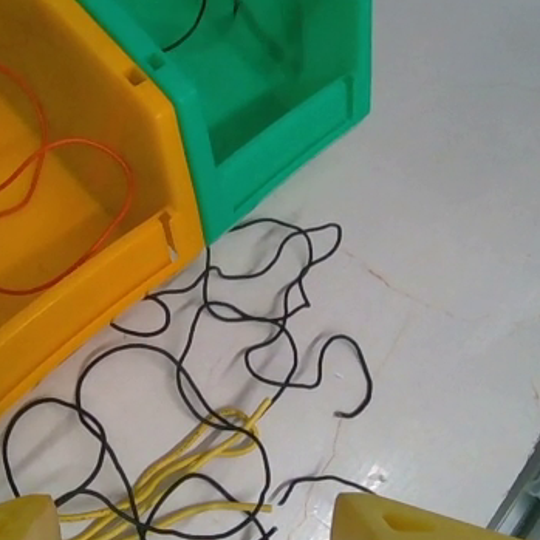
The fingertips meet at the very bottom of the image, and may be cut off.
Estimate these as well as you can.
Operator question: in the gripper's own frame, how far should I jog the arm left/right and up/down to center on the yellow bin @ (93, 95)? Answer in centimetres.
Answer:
left 3.6 centimetres; up 4.3 centimetres
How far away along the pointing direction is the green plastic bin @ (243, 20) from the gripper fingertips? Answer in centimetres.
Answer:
27.4 centimetres
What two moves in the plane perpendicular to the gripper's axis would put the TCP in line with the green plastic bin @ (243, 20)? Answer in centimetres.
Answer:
right 2.7 centimetres; up 6.6 centimetres
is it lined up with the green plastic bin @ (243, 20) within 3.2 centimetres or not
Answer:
nope
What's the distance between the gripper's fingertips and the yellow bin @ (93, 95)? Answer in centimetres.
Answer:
17.3 centimetres
